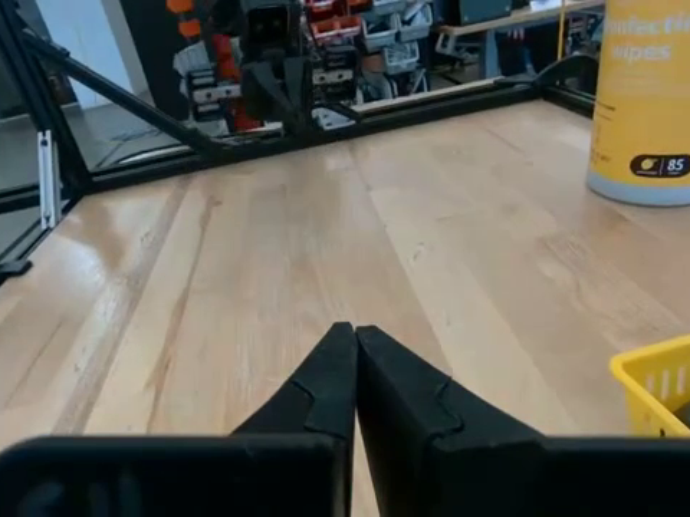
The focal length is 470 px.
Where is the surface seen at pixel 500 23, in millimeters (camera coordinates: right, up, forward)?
(640, 973, 1978)

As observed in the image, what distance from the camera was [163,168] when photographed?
69.1 centimetres

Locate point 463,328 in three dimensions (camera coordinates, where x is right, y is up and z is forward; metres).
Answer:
(0.080, -0.048, 0.325)

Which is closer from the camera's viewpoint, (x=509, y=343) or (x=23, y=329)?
(x=509, y=343)

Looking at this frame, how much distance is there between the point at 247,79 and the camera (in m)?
0.45

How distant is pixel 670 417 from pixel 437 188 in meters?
0.35

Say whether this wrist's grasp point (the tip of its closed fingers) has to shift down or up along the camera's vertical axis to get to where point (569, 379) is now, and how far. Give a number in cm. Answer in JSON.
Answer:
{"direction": "down", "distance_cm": 5.1}

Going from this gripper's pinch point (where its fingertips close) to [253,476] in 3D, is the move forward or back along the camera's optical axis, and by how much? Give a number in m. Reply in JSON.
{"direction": "back", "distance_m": 0.075}

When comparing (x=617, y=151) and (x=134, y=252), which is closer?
(x=617, y=151)

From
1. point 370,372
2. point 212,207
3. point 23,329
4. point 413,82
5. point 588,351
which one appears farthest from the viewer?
point 413,82

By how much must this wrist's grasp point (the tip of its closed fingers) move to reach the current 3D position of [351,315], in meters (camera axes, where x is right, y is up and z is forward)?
(0.003, -0.024, 0.243)

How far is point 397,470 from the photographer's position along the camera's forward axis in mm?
72

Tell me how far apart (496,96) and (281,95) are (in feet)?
1.31

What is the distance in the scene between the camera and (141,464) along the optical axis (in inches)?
1.31

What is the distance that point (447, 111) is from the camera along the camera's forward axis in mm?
710

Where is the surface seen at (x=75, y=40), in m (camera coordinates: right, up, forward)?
(-1.962, 1.586, 3.201)

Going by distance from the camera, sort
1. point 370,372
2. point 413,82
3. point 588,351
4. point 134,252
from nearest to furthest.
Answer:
point 370,372 < point 588,351 < point 134,252 < point 413,82

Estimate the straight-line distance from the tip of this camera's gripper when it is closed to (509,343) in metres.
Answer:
0.23

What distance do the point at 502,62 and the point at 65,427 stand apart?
7.799 feet

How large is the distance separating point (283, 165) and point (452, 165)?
233mm

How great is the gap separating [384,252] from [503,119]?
1.171 feet

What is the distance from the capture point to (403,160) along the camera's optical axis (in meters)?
0.60

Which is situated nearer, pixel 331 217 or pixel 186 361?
pixel 186 361

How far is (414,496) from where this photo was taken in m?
0.07

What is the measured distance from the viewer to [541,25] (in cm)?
211.7

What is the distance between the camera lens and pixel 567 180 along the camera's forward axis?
0.48 meters

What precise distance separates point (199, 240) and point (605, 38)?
1.365 ft
